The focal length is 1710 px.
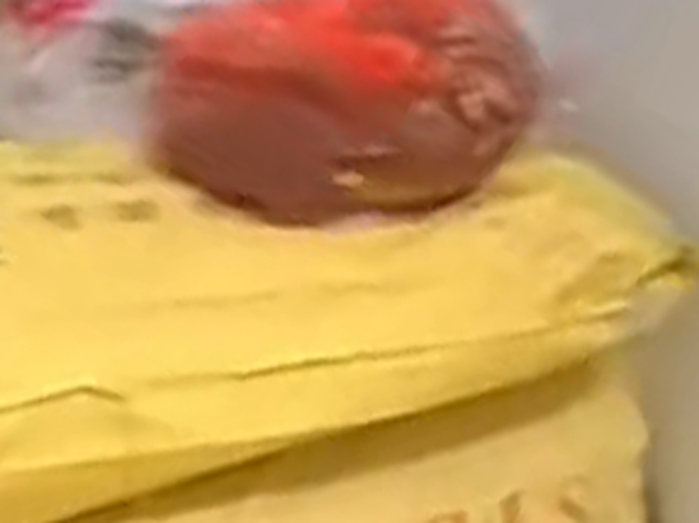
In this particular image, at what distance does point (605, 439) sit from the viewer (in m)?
1.271

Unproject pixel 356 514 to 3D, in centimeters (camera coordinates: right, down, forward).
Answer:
(0.5, 16.8, 113.1)

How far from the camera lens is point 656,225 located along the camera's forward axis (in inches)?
47.59

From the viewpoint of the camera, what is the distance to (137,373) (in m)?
1.018

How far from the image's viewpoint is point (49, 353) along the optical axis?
100.7 centimetres

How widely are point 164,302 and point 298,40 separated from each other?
0.733ft

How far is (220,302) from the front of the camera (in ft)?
3.503

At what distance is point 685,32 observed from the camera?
4.199 ft

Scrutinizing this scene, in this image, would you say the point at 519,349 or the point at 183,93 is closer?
the point at 519,349

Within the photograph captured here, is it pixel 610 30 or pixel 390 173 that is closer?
pixel 390 173

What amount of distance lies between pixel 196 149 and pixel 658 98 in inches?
13.89

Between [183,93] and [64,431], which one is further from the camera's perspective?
[183,93]

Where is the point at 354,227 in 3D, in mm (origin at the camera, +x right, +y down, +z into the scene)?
(3, -22, 1135)

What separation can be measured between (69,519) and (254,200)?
263 millimetres

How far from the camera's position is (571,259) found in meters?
1.156

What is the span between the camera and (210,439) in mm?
1028

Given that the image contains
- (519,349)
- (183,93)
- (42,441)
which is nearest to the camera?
(42,441)

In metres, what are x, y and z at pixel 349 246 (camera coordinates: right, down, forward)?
(0.000, -0.009, 1.122)

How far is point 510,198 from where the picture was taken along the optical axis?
1.198 meters

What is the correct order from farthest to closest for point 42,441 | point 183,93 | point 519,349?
1. point 183,93
2. point 519,349
3. point 42,441

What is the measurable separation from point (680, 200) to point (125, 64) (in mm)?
442

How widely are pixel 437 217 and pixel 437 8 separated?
0.162 m

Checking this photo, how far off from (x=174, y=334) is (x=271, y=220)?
5.23 inches
